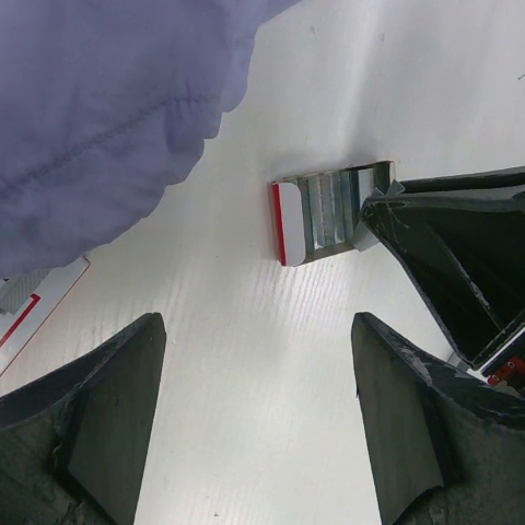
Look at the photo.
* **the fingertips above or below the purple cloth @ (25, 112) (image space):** below
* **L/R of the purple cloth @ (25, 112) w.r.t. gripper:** left
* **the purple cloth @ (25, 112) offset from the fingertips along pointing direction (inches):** 0.4
